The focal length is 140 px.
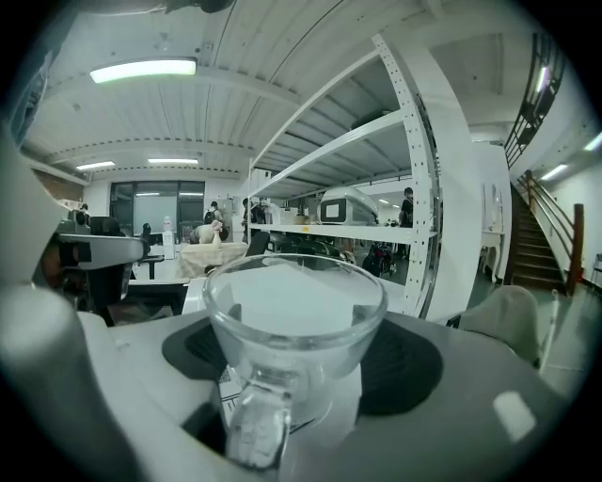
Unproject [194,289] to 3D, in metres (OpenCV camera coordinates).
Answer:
(-0.220, 0.109, 0.248)

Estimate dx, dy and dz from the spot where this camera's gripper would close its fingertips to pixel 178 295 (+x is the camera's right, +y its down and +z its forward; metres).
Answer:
(-0.279, 0.083, 0.156)

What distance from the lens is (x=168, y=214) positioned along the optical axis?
362.1cm

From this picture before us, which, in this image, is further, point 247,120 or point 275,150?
point 247,120

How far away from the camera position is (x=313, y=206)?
1.18m

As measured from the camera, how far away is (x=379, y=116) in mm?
552

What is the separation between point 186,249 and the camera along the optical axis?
1.27 meters

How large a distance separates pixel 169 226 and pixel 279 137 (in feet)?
15.21

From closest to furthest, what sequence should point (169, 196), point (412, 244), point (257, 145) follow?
point (412, 244) < point (257, 145) < point (169, 196)

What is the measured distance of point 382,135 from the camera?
1.625ft

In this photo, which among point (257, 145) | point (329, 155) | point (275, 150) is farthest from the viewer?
point (257, 145)

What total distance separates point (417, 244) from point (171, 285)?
0.67 meters

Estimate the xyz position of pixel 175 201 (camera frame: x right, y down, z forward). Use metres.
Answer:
(-4.052, -1.175, 3.705)

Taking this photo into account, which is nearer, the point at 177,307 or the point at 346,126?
the point at 177,307

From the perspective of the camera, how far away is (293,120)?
2.925 ft

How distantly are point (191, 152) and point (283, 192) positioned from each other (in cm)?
311.4

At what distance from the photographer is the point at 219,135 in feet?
7.60

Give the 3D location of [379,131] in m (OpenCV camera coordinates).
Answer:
(0.309, -0.409, 0.426)

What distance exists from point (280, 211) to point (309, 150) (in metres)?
0.81

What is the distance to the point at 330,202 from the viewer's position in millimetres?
882

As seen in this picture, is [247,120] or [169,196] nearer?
[247,120]

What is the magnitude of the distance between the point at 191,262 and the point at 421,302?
6.234 ft

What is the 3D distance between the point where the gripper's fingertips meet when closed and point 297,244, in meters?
1.27

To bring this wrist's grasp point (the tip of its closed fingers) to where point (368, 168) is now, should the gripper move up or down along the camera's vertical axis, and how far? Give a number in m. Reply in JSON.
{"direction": "up", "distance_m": 0.548}

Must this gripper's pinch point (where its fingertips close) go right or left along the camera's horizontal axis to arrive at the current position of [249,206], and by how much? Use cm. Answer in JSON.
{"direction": "left", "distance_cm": 68.2}

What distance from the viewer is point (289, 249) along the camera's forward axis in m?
1.46

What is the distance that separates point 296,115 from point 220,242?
1451 millimetres
